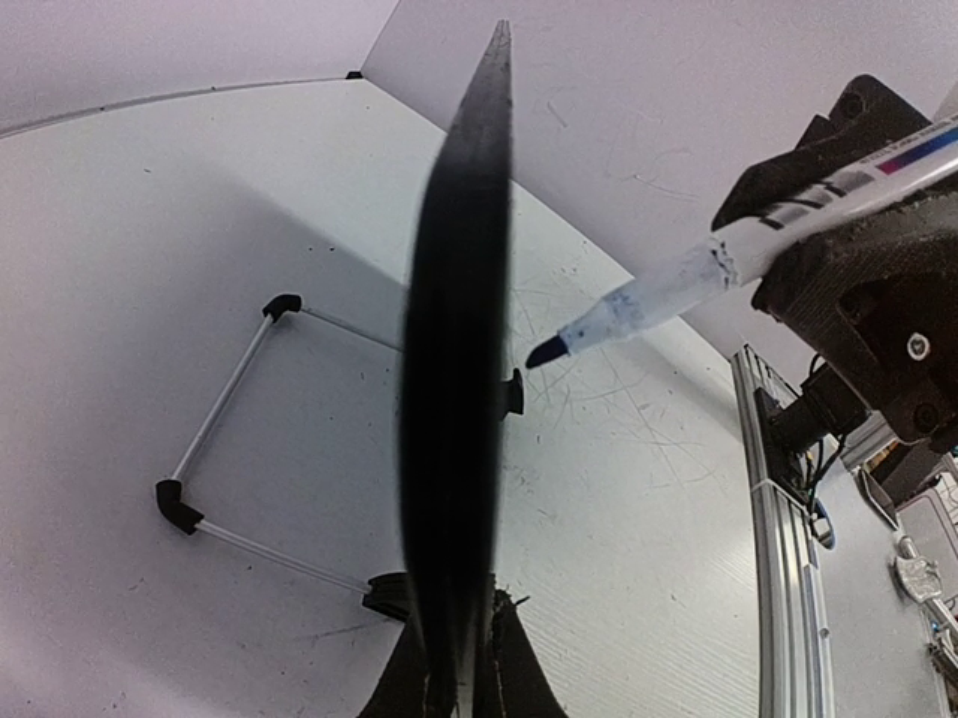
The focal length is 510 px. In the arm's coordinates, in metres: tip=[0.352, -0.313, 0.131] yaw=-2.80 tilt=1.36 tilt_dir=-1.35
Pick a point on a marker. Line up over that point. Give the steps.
Marker: pixel (737, 255)
Going straight down, the gripper lands at: (310, 695)
Offset right in the picture ≈ 0.003 m
Offset up in the picture ≈ 0.024 m
Picture right, in the arm's axes = (cos(yaw), sin(yaw)) = (cos(-2.80), sin(-2.80)) = (-0.942, -0.335)
Picture up, in the arm's axes = (-sin(yaw), cos(yaw)) = (0.335, -0.942)
Move = offset right · picture right + offset up · picture up = 0.003 · (-0.942, -0.335) + 0.024 · (0.335, -0.942) = (0.005, -0.024) m
Target = tip + move = (0.352, -0.313) + (0.005, -0.024) = (0.357, -0.337) m
Length of the move = √(0.005² + (-0.024)²) = 0.025 m
Already lined up (within 0.02 m)? 0.025 ≥ 0.02, so no
